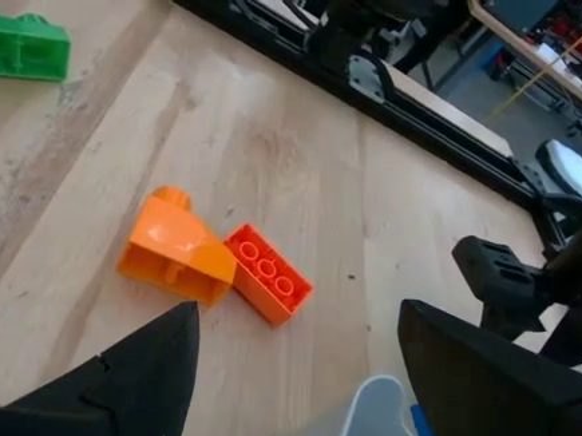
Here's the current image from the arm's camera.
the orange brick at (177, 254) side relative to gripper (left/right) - left
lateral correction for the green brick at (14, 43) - left
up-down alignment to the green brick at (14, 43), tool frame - 0.079 m up
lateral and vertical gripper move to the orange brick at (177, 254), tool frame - 0.055 m left; 0.035 m down
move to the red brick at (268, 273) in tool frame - 0.003 m left; 0.063 m down; 0.164 m forward
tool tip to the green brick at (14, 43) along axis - 0.211 m
